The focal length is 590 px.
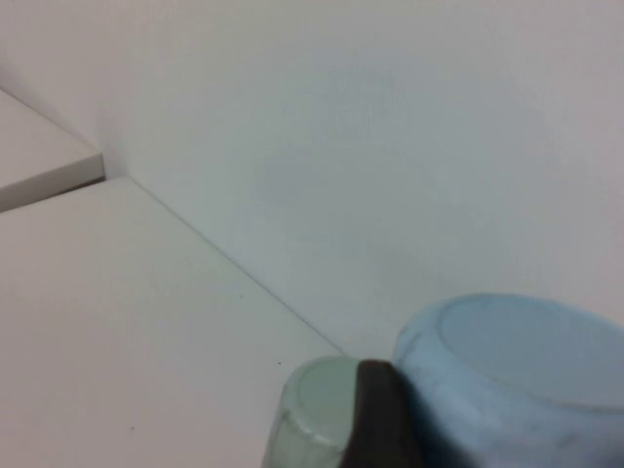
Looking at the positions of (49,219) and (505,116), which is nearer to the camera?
(505,116)

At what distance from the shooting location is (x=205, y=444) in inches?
17.03

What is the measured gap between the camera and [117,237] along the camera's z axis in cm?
62.6

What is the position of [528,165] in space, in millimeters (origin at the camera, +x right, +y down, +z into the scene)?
(121, -41, 319)

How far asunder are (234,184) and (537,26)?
1.060ft

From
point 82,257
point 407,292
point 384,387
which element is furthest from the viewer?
point 82,257

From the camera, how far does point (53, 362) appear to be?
0.484m

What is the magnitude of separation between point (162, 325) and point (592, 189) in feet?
1.212

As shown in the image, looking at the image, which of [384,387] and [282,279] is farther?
[282,279]

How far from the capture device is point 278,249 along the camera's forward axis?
53.7 cm

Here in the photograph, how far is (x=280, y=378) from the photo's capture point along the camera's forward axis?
0.488 meters

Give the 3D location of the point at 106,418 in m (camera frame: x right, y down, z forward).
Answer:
(-0.148, 0.134, 0.445)

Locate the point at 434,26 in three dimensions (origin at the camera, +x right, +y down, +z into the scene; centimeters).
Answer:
(7.3, -12.0, 33.2)

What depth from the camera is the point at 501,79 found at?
1.023ft

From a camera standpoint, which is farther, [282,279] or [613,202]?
[282,279]

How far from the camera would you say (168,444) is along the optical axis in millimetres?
430

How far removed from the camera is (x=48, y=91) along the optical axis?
0.815 m

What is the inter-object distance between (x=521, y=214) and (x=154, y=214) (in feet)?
1.441

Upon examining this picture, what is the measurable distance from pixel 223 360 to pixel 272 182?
157 millimetres

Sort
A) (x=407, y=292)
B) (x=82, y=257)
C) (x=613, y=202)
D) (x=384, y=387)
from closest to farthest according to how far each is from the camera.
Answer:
(x=384, y=387)
(x=613, y=202)
(x=407, y=292)
(x=82, y=257)

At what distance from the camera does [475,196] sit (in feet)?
1.154

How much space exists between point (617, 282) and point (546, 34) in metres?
0.129

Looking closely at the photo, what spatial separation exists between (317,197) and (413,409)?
1.230ft
